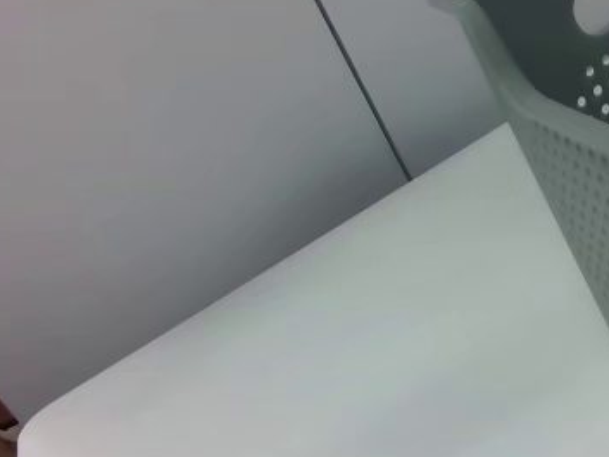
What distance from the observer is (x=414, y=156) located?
2.818 feet

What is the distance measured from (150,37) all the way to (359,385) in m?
0.34

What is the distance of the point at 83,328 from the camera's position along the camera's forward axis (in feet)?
2.87

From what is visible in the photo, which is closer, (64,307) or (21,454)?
(21,454)

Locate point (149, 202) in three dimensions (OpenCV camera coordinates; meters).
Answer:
(-0.121, -0.020, 0.843)

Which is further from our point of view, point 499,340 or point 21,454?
point 21,454

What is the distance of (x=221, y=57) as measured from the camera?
81.0cm

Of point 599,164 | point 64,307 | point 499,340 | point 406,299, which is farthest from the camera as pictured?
point 64,307

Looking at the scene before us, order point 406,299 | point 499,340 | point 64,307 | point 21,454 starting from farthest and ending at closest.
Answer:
point 64,307 > point 21,454 > point 406,299 > point 499,340

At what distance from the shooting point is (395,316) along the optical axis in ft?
2.09

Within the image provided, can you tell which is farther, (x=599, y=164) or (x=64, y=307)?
(x=64, y=307)

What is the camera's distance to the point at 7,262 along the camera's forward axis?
2.785 ft

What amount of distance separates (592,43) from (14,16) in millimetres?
450

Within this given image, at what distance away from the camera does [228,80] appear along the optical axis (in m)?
0.82

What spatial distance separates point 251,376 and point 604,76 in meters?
0.30

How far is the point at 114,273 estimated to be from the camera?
860mm

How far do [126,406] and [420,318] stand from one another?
22.8cm

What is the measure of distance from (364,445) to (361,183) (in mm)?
356

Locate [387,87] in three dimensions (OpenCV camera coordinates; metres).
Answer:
(0.066, -0.113, 0.837)

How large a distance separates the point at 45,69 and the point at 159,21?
0.09 meters

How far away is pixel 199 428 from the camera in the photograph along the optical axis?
0.65 meters

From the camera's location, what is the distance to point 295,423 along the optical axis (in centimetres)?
59.5

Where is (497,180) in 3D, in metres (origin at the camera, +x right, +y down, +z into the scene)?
(0.136, -0.034, 0.730)
